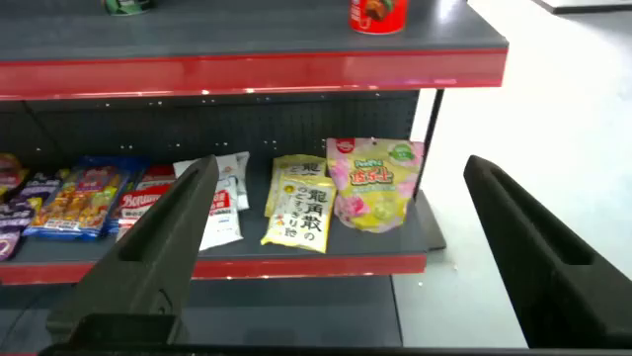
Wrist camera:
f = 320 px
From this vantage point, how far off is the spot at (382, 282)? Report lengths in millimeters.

1034 mm

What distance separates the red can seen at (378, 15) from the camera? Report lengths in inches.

13.7 in

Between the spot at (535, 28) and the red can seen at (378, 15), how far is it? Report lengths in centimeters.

299.8 cm

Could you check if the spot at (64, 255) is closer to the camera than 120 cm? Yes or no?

yes

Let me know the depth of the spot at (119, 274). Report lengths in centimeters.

7.4 cm

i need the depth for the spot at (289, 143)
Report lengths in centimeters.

82.5 cm

